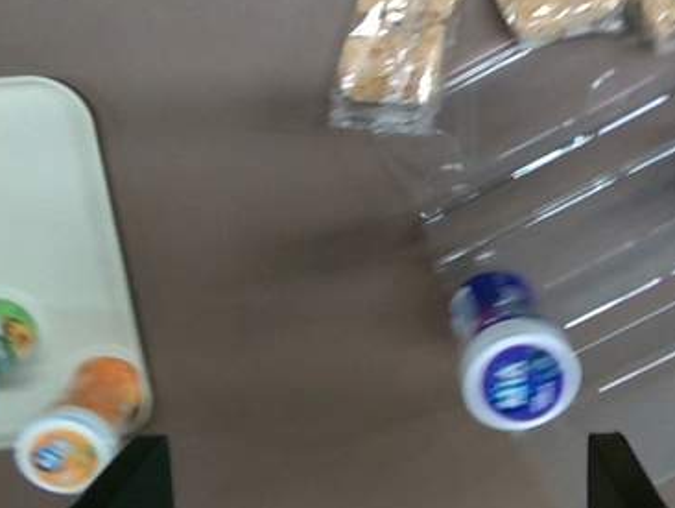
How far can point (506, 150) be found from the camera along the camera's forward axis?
0.473 meters

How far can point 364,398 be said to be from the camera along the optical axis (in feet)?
1.815

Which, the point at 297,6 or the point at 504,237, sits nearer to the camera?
the point at 297,6

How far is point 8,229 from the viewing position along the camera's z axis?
0.513 metres

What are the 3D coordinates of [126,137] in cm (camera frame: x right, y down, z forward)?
(-13.8, -7.8, 48.6)

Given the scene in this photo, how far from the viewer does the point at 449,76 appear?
0.456 m

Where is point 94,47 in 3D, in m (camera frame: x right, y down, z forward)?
(-0.153, -0.132, 0.465)

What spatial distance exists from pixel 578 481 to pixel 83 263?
0.355m

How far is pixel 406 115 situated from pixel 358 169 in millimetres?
68

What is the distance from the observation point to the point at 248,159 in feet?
1.599

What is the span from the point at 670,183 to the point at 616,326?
0.115m

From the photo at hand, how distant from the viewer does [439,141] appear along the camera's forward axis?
47.4 cm

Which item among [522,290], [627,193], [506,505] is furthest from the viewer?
[506,505]

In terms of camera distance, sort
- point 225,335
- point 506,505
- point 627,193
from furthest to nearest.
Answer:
point 506,505
point 225,335
point 627,193

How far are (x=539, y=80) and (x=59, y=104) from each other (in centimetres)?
31.3

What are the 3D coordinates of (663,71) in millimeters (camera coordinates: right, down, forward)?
(218, -122, 446)

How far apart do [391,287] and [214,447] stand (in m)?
0.190

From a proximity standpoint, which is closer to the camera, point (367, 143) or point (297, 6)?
point (297, 6)

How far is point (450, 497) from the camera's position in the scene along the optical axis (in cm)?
58.5

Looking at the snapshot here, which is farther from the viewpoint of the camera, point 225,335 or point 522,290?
point 225,335

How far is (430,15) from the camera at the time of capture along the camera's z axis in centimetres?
41.2

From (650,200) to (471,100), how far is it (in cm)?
14.8

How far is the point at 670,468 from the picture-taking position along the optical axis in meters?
0.394
